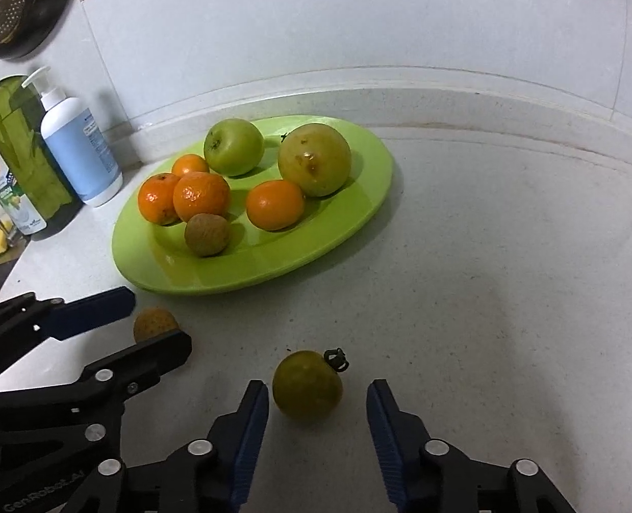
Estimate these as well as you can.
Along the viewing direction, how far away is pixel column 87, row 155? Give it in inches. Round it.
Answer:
10 inches.
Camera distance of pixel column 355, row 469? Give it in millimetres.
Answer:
102 millimetres.
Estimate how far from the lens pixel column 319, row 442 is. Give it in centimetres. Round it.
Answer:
11 centimetres.
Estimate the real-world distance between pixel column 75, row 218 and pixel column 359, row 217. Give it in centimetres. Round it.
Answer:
34 centimetres.
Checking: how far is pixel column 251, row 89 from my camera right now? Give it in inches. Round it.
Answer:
12 inches.
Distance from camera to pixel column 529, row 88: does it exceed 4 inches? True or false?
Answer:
True.
